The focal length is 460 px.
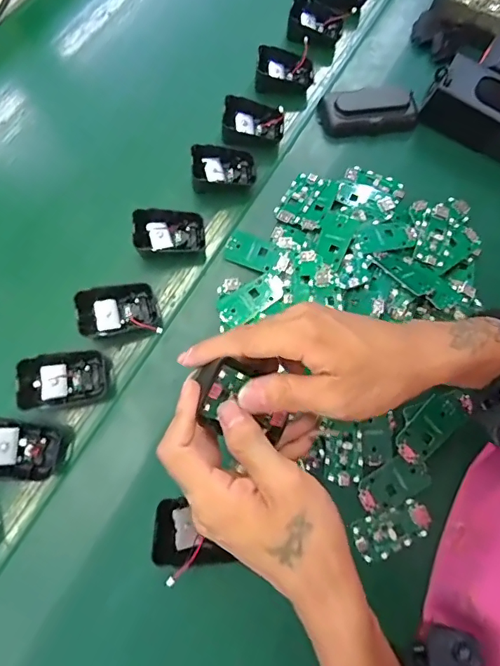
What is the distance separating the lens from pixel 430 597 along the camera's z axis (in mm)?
377

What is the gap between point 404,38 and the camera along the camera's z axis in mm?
531

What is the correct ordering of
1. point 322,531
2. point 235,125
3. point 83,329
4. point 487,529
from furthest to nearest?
point 235,125 > point 83,329 > point 487,529 > point 322,531

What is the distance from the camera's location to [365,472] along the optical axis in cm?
41.4

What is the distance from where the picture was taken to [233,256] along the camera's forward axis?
44.5cm

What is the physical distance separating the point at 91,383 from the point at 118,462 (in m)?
0.071

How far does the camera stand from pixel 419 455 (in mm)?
415

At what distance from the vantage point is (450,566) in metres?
0.375

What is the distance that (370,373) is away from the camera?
0.283m

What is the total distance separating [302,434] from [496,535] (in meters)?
0.149

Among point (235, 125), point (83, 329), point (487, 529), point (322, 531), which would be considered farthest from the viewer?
point (235, 125)

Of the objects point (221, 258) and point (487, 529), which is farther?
point (221, 258)

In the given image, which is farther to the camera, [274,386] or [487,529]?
[487,529]

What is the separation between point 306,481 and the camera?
27.6 centimetres

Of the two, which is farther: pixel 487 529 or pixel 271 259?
pixel 271 259

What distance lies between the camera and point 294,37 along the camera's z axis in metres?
0.504

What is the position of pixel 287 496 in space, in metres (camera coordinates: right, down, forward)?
(0.021, 0.085, 0.270)

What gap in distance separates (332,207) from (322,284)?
0.290 feet

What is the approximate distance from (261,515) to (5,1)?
665 millimetres

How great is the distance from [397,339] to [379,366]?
0.086 ft

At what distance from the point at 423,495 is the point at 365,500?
0.166 feet

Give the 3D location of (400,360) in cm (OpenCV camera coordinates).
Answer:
(9.1, 1.4, 28.5)

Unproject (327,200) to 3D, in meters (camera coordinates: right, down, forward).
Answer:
(0.081, -0.139, 0.456)
